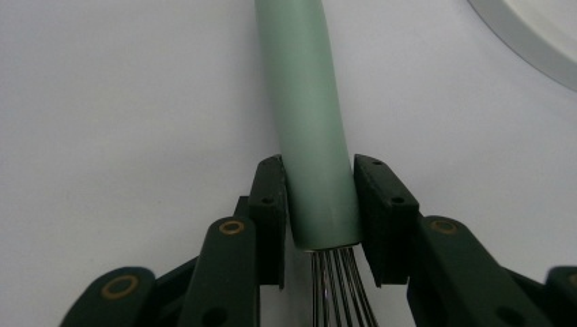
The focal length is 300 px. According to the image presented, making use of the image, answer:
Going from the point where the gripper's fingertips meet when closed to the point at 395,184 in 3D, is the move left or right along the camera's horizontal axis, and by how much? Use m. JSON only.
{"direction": "right", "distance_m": 0.018}

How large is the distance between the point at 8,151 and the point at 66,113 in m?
0.024

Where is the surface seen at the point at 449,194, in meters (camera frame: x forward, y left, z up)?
(0.120, -0.066, -0.012)

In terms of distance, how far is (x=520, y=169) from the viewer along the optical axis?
0.124 m

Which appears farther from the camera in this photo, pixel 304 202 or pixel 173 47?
pixel 173 47

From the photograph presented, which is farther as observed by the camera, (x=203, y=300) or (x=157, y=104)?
(x=157, y=104)

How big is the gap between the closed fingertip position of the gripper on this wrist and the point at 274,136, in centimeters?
2.5

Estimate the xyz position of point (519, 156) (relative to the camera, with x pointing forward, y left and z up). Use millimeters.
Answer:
(125, -98, 3)

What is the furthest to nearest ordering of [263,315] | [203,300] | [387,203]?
[263,315] > [387,203] > [203,300]

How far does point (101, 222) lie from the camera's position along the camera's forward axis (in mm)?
109

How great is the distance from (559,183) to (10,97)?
0.228 metres

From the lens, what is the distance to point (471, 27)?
13.5cm

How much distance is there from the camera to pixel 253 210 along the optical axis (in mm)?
72

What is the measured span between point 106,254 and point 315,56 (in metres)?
0.101

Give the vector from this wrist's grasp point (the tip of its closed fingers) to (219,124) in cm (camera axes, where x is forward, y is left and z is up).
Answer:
(0.5, 3.7, 2.3)

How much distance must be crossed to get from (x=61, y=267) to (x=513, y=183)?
7.07 inches

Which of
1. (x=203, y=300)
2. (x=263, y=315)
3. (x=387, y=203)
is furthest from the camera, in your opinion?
(x=263, y=315)

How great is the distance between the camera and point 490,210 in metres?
0.120

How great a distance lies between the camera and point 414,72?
129 mm

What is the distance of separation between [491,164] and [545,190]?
2.5 cm

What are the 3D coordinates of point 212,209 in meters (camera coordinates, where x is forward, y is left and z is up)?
(0.113, 0.029, -0.017)

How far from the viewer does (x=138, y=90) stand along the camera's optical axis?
0.119 meters

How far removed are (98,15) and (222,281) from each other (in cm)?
12.9

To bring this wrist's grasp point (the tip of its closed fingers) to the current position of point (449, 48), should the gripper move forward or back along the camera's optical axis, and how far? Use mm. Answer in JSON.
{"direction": "forward", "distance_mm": 19}

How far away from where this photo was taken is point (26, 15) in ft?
0.401

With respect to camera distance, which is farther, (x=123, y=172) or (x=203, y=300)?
(x=123, y=172)

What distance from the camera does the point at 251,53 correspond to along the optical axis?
0.411ft
